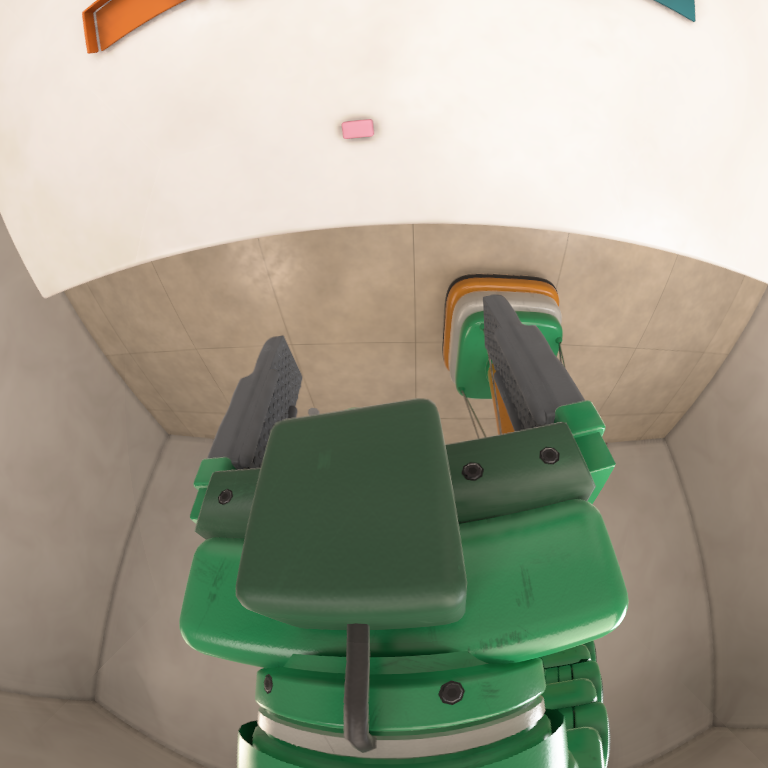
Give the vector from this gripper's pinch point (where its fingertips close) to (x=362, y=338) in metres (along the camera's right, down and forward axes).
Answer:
(-0.100, -0.188, 1.357)

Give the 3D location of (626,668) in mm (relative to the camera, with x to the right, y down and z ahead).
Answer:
(1405, 1648, 1014)

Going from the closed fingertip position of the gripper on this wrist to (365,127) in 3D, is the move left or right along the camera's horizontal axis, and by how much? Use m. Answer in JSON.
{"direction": "left", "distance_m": 0.021}

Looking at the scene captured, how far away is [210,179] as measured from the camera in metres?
0.33

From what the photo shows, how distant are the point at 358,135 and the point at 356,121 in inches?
0.67

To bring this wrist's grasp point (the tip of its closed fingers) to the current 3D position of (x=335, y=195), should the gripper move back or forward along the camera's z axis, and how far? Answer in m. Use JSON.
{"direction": "forward", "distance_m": 0.197}

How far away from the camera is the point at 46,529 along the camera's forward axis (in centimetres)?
107.6

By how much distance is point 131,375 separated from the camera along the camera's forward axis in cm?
185.7

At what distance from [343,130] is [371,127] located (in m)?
0.03

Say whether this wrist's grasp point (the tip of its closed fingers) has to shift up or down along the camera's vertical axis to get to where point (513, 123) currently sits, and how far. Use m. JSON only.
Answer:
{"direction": "up", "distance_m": 0.267}

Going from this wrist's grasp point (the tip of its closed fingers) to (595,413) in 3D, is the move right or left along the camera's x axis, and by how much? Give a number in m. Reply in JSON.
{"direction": "right", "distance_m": 0.058}

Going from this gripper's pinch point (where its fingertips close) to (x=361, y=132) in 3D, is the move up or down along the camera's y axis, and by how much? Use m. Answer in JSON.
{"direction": "up", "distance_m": 0.250}

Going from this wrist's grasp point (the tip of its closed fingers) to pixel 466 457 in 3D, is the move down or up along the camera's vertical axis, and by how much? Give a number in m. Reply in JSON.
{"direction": "down", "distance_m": 0.038}

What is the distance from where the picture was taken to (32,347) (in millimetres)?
1101

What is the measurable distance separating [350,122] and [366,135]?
0.02 metres

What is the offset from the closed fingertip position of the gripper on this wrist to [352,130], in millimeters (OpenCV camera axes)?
(-35, -253, 126)

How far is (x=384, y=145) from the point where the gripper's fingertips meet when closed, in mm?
287

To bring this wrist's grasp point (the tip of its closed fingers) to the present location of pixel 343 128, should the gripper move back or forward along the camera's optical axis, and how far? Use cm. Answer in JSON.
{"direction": "forward", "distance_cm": 12.5}

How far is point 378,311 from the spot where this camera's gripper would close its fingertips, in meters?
1.27

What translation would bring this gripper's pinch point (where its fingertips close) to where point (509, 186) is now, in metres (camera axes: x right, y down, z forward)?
(0.149, -0.214, 0.169)
